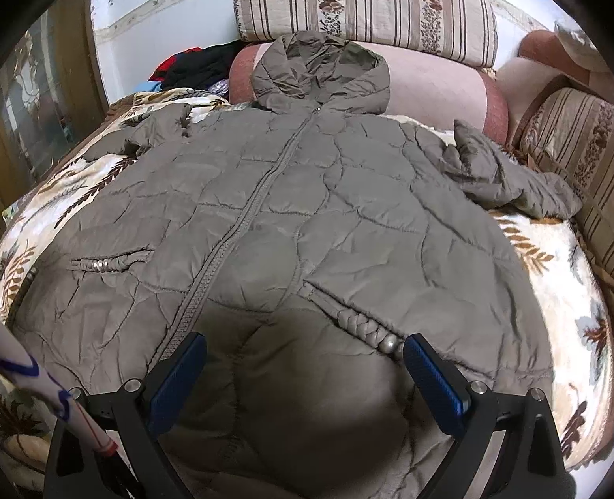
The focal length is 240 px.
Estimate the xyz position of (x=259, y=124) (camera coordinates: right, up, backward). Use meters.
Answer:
(-0.076, 0.204, -0.352)

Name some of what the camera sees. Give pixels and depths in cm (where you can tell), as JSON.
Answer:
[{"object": "leaf-patterned blanket", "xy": [562, 292]}, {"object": "pink bolster", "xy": [436, 91], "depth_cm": 44.6}, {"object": "large olive-grey quilted hooded jacket", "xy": [309, 213], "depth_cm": 20.1}]

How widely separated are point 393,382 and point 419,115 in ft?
2.028

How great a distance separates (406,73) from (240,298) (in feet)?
2.058

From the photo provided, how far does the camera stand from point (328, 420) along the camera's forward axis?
0.091 meters

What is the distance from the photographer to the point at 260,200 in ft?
0.708

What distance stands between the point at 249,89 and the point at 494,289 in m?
0.677

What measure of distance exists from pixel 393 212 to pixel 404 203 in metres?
0.022

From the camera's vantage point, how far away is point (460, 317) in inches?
4.84

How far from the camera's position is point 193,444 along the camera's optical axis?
0.256 ft

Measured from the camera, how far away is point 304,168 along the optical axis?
0.261 metres

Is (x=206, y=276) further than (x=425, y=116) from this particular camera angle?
No

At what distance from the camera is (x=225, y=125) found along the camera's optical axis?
0.355 m

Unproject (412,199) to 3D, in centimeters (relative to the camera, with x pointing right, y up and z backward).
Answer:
(10.4, 5.0, -21.9)

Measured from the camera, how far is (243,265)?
0.522 feet

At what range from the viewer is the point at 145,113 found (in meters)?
0.513

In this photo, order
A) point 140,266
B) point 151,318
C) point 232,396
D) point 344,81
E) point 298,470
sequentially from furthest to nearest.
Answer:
point 344,81, point 140,266, point 151,318, point 232,396, point 298,470

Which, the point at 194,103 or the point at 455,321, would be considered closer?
the point at 455,321
